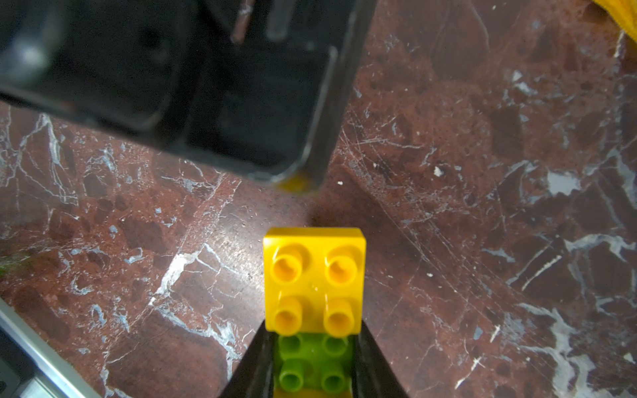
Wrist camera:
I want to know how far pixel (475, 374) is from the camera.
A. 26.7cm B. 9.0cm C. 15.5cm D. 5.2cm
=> C
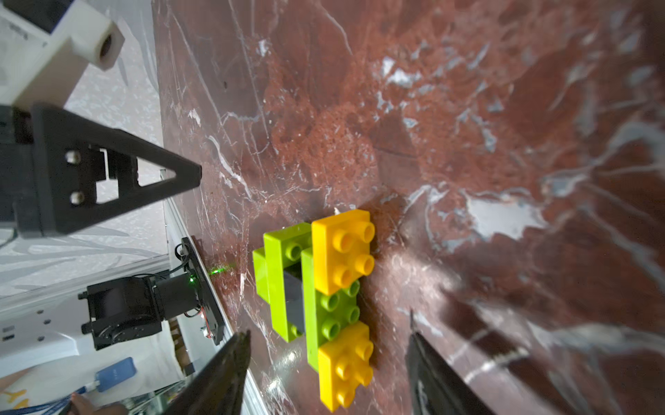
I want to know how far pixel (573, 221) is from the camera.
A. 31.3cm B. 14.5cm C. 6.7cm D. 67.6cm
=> C
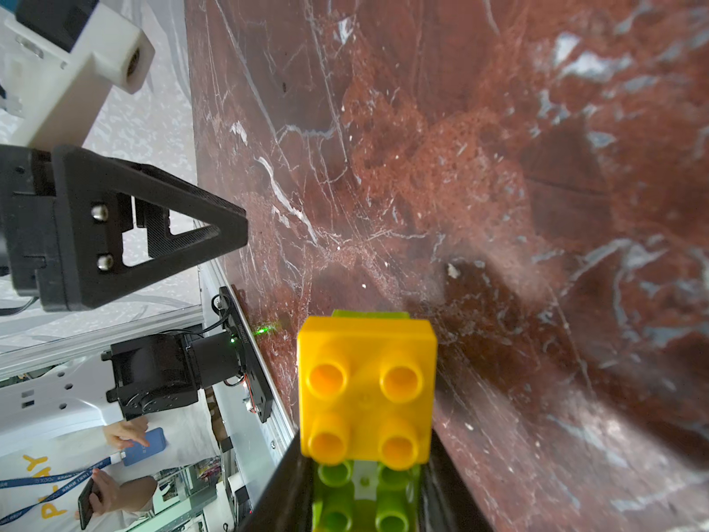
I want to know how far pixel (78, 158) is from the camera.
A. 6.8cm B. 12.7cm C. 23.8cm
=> B
